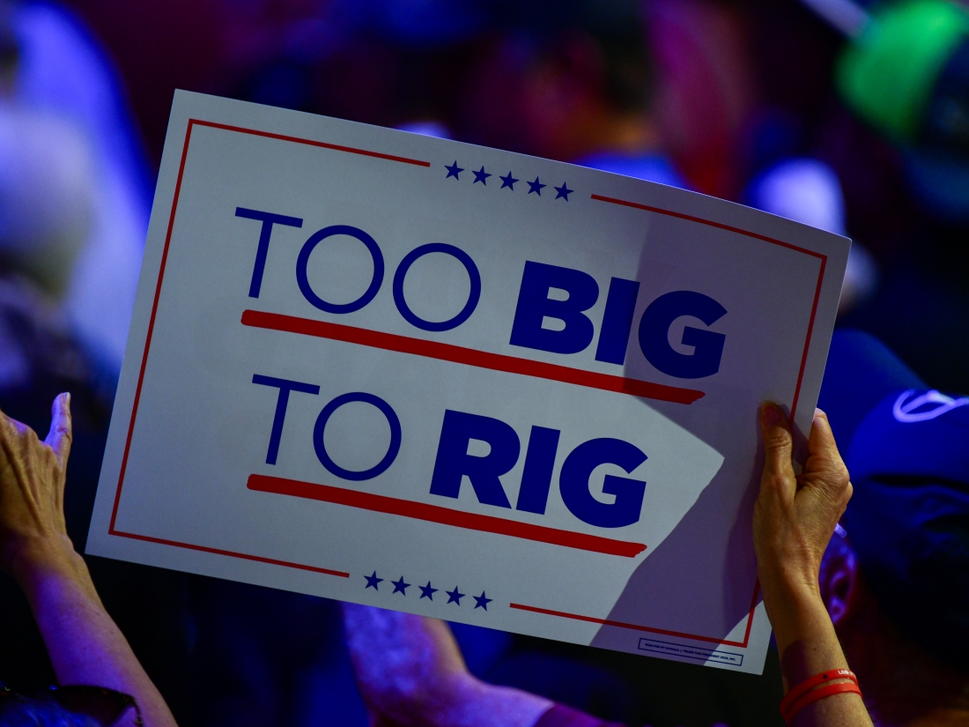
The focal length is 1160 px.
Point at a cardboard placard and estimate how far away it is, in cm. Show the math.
Position in the image: (459, 383)
Endpoints: (134, 325), (802, 435)
Size in the image = √((802 − 134)² + (435 − 325)²) = 677 px
True size ≈ 49.0 cm
Distance from the camera = focal length × true size ÷ size in the image = 1160 × 49.0 ÷ 677 = 84.0 cm
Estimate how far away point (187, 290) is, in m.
0.831
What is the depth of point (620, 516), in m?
0.851
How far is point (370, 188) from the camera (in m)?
0.834
